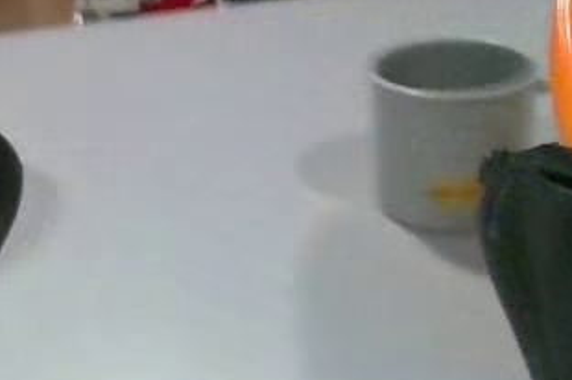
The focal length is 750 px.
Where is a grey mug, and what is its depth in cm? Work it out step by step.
Location: (443, 133)
Endpoints: (373, 135), (532, 135)
Size in the image = 532 − 373 = 159 px
Physical size ≈ 7.3 cm
Distance from the camera = focal length × physical size / size in the image = 750 × 7.3 / 159 = 34.4 cm
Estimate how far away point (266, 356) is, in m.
0.309
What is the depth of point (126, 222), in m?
0.417
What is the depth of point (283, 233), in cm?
39.0
